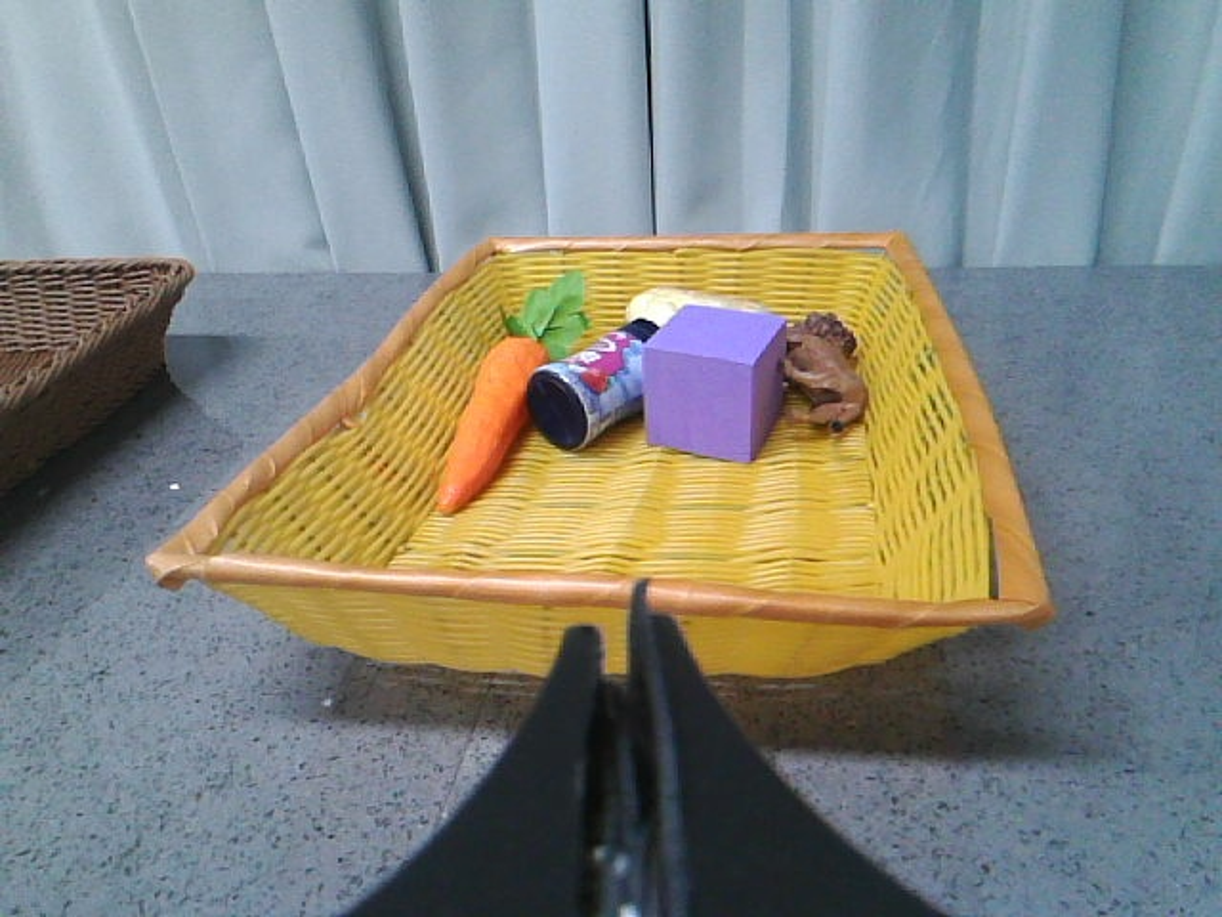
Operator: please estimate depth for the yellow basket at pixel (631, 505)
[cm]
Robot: It's about 45.9 cm away.
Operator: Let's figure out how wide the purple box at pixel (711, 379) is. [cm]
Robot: About 7.7 cm.
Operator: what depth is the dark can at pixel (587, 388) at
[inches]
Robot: Somewhere near 19.4 in.
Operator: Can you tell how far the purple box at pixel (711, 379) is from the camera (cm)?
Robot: Maybe 47.2 cm.
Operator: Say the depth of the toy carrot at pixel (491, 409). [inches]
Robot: Depth: 19.6 in.
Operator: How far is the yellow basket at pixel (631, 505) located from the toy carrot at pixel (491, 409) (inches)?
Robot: Roughly 3.8 in in a straight line.
